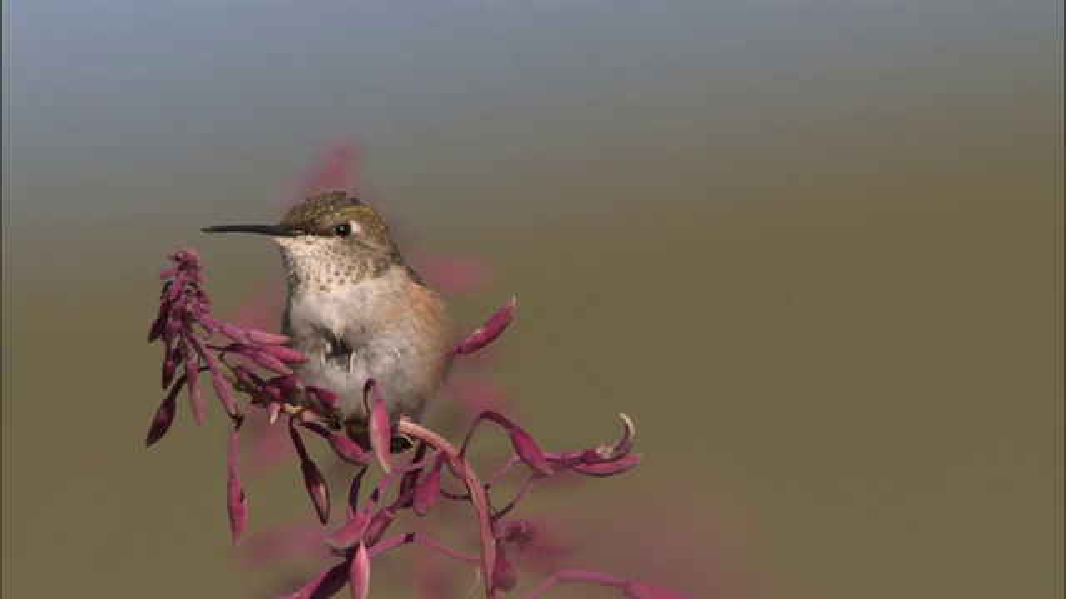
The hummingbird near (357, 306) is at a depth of 36.4 centimeters.
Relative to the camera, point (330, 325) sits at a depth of 35.7 centimeters.
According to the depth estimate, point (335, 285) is 36.2 centimeters from the camera.
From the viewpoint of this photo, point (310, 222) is 35.9 centimeters away.
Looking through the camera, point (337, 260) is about 36.4 centimeters away.
